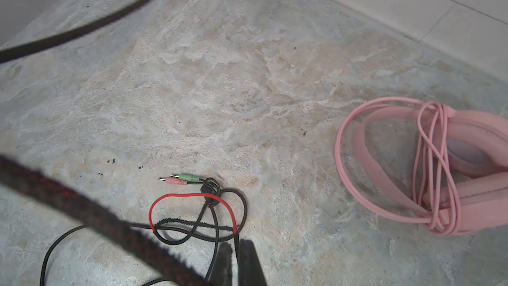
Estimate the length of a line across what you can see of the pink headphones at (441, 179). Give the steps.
Real size ≈ 16.1 cm
Edges: (432, 231), (454, 110)
Size in the image = sqrt((454 - 432)^2 + (231 - 110)^2) = 123 px
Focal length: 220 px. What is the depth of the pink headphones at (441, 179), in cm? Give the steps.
Depth = focal length * real size / size in the image = 220 * 16.1 / 123 = 28.8 cm
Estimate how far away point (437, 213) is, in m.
0.282
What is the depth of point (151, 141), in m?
0.381
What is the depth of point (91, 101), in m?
0.410
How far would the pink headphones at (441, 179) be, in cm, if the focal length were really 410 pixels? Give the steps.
Depth = focal length * real size / size in the image = 410 * 16.1 / 123 = 53.7 cm
